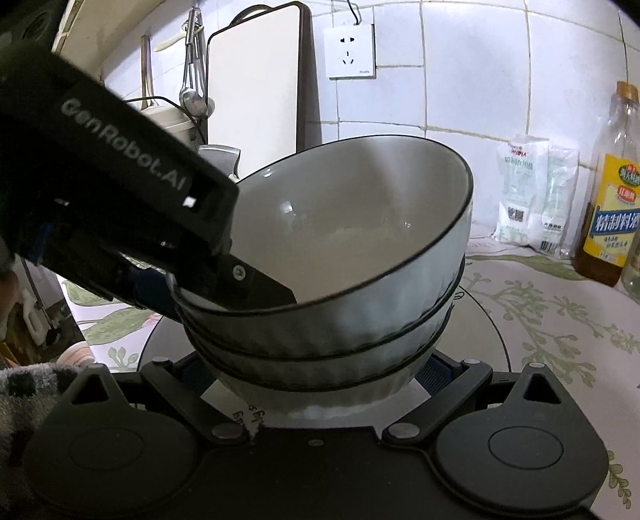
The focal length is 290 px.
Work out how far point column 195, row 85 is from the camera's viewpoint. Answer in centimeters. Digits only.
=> 56
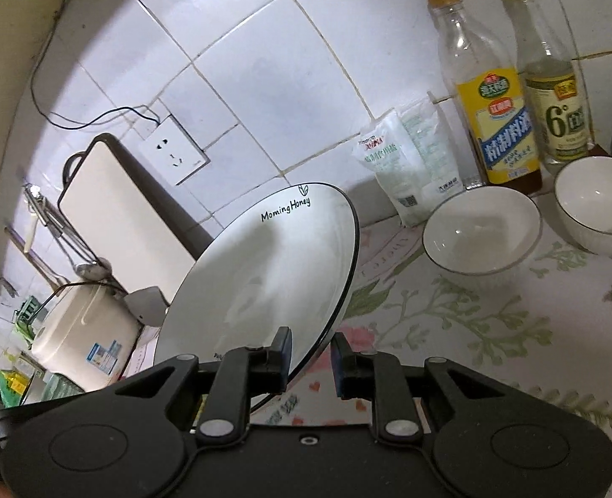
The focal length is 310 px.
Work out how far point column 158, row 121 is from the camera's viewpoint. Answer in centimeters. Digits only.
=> 40
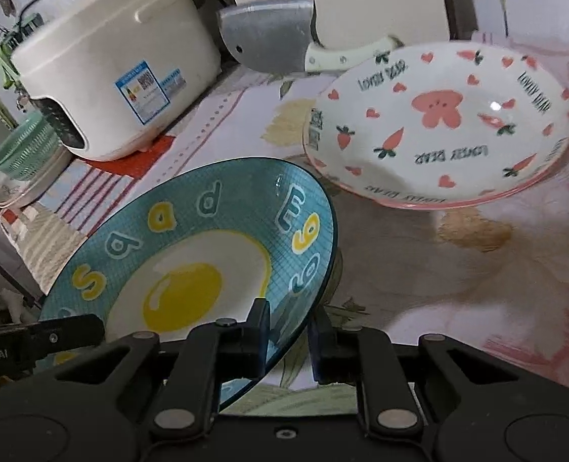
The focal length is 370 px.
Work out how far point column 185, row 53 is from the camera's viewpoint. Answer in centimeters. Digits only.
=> 43
